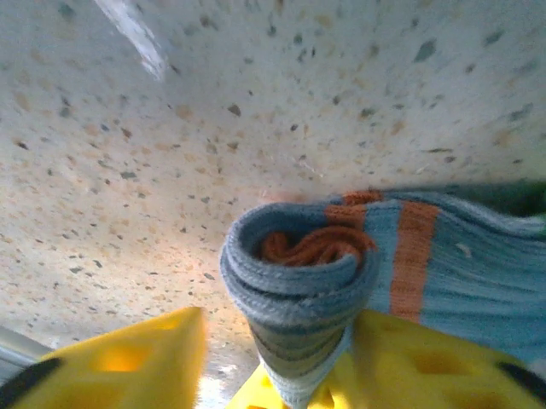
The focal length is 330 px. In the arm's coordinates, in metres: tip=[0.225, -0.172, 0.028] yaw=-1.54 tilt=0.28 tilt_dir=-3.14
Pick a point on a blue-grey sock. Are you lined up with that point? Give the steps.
Blue-grey sock: pixel (299, 273)
Spot straight below the gripper: (277, 325)
Gap right in the image ≈ 0.004 m
Gap up in the image ≈ 0.028 m
Image right, in the arm's axes = (cos(yaw), sin(yaw)) = (cos(-1.54), sin(-1.54)) = (0.031, -1.000)
Image up, in the arm's axes = (-sin(yaw), cos(yaw)) = (1.000, 0.031)
Move = gap right × image right + gap up × image up = 0.004 × (0.031, -1.000) + 0.028 × (1.000, 0.031) = (0.028, -0.003) m
Target = tip + move = (0.225, -0.172) + (0.028, -0.003) = (0.253, -0.175) m
Distance to move = √(0.028² + (-0.003)²) = 0.028 m
Lined up (within 0.02 m)? 0.028 ≥ 0.02, so no
